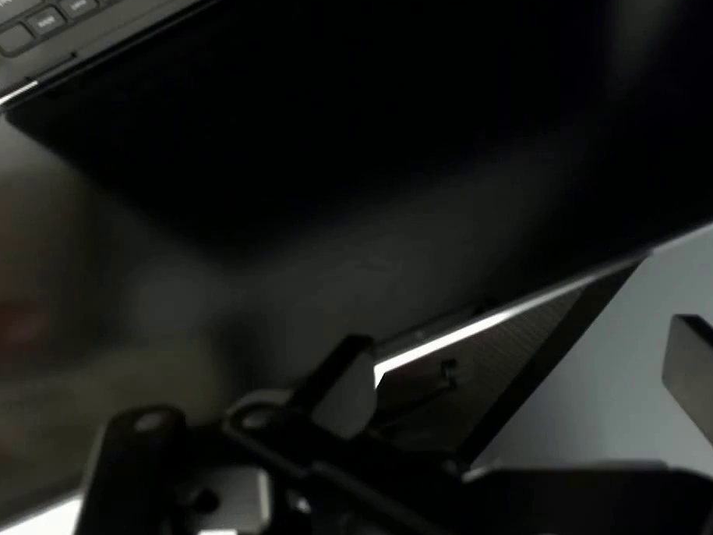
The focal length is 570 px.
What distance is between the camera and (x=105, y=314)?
0.196m

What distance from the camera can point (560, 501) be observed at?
0.274 ft

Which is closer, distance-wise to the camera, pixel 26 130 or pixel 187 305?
pixel 187 305

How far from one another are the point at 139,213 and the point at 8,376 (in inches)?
2.69

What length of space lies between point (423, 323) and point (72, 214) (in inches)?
5.98

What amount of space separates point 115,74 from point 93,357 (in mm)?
152

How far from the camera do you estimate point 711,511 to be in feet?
0.255

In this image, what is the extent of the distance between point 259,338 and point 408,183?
6.7 centimetres

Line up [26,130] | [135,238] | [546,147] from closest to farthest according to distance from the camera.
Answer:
[546,147] → [135,238] → [26,130]

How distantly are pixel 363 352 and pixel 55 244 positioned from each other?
0.146 metres

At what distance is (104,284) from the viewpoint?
0.668ft

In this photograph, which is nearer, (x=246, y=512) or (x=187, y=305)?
(x=246, y=512)

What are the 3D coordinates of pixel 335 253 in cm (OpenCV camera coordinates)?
(-0.6, -0.4, 17.9)

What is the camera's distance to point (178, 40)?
27.6 cm

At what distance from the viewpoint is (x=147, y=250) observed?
0.677 feet

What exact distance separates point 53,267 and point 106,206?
29mm

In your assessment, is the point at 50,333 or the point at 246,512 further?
the point at 50,333

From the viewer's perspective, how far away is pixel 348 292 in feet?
0.557

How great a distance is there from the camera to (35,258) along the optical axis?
222 mm

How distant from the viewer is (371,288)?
0.167 meters

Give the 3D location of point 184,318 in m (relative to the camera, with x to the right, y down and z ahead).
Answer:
(-0.054, 0.016, 0.184)

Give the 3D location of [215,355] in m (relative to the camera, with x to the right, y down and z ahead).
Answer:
(-0.041, 0.026, 0.173)

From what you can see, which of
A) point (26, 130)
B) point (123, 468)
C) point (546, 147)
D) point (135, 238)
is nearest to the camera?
point (123, 468)
